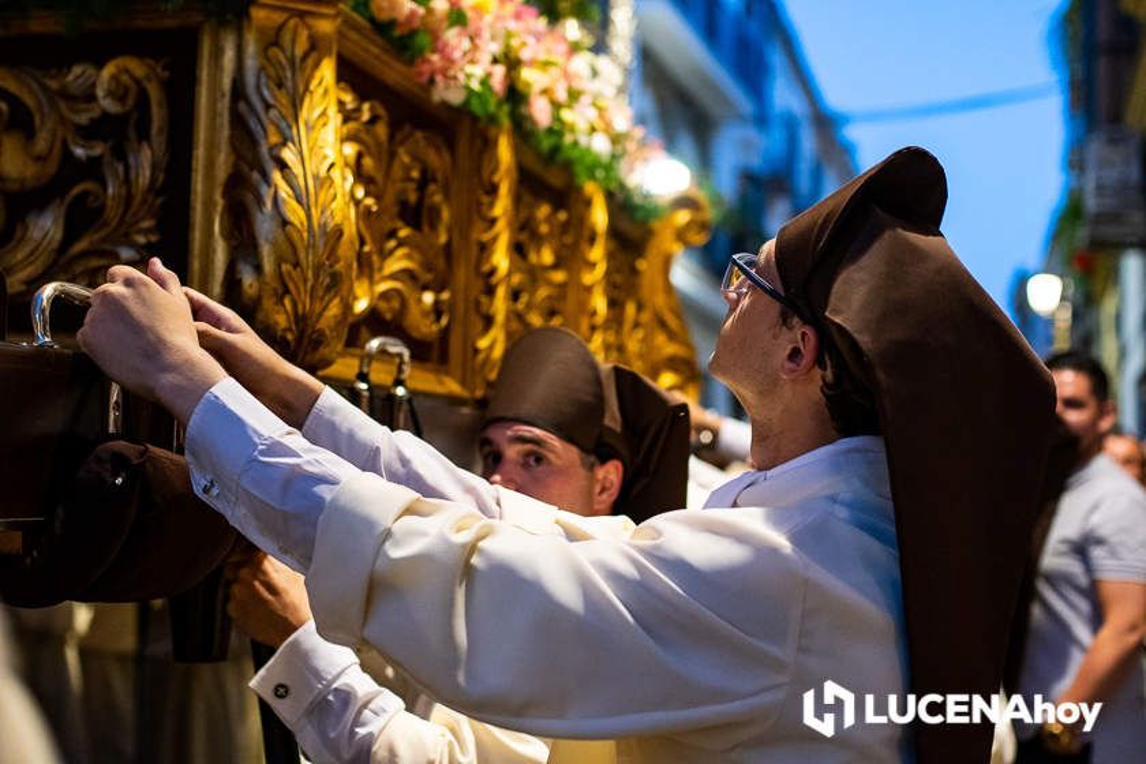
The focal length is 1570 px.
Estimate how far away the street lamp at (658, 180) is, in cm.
474.6
